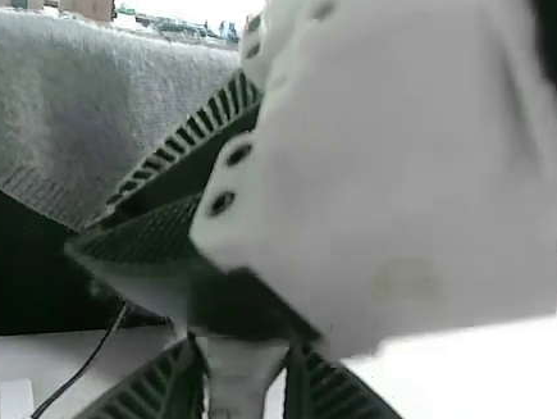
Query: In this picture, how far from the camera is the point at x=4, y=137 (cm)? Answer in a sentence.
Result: The point at x=4, y=137 lies at roughly 34.7 cm from the camera.
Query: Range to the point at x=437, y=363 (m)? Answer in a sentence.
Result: In camera coordinates, the point at x=437, y=363 has a depth of 0.516 m.
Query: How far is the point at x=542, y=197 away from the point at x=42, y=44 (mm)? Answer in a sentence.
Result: Going straight from the point at x=542, y=197 to the point at x=42, y=44 covers 326 mm.
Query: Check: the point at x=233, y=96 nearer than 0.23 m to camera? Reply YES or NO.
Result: YES.
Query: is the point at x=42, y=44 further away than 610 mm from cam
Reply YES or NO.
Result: NO.
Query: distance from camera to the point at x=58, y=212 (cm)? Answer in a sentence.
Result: The estimated depth of the point at x=58, y=212 from the camera is 36.6 cm.
